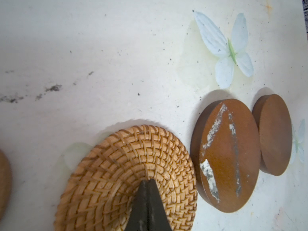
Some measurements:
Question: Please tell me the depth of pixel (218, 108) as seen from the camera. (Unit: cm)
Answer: 13.6

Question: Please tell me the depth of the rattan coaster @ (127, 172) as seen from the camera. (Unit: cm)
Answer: 9.3

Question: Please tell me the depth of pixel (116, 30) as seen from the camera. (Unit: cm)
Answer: 9.6

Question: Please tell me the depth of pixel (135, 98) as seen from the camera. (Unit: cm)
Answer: 10.3

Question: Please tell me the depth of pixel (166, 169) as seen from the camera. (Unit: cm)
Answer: 10.9

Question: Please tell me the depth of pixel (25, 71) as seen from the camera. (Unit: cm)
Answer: 7.0

